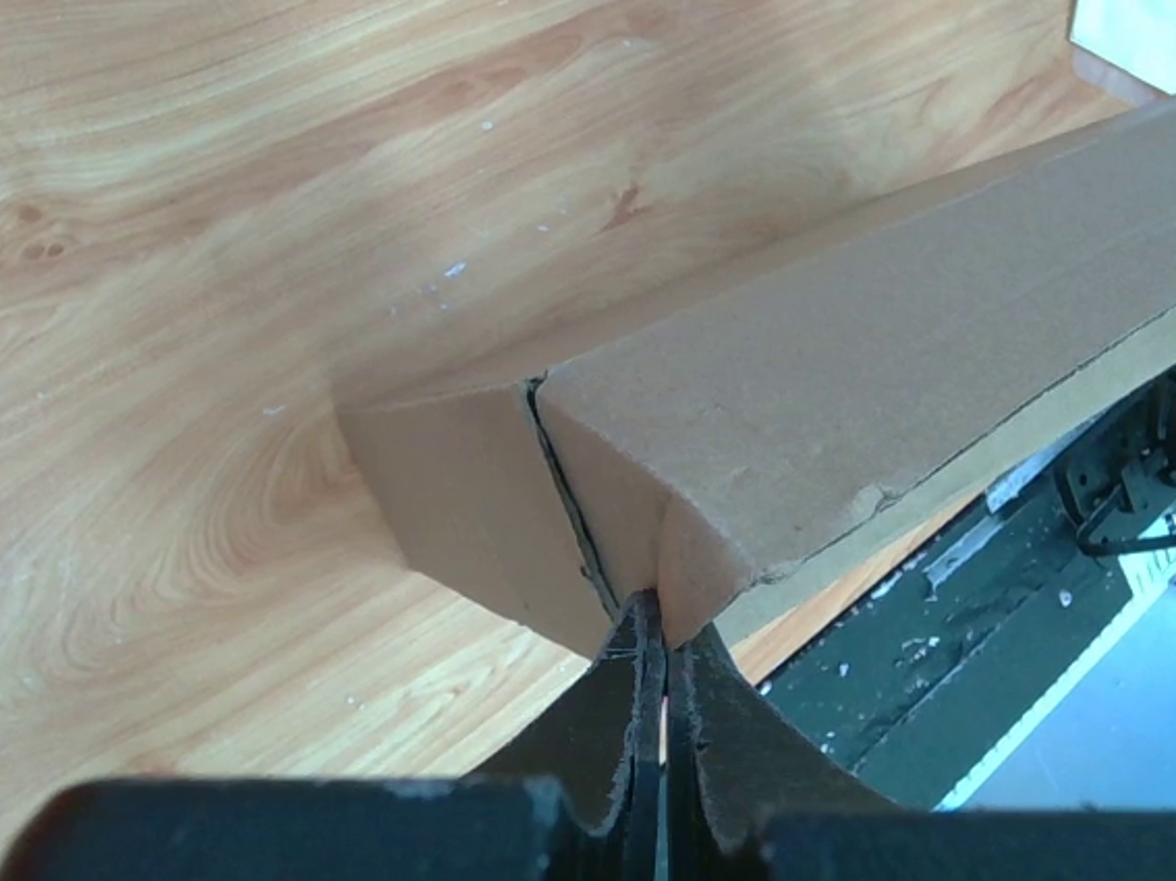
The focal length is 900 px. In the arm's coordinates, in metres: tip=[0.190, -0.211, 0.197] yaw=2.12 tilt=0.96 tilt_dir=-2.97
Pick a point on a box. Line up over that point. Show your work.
Box: pixel (710, 440)
Where the gripper would land: (558, 580)
Offset right in the picture ≈ 0.000 m
Offset up in the picture ≈ 0.027 m
Picture right, in the arm's axes = (cos(yaw), sin(yaw)) = (cos(2.12), sin(2.12)) = (-0.522, 0.853)
Picture up, in the arm's axes = (-sin(yaw), cos(yaw)) = (-0.853, -0.522)
Move = offset right × picture right + offset up × picture up = 0.000 × (-0.522, 0.853) + 0.027 × (-0.853, -0.522) = (-0.023, -0.014) m
Goal = tip + move = (0.190, -0.211) + (-0.023, -0.014) = (0.167, -0.225) m
Length of the move = √((-0.023)² + (-0.014)²) = 0.027 m
Already lined up (within 0.02 m)? 0.027 ≥ 0.02, so no
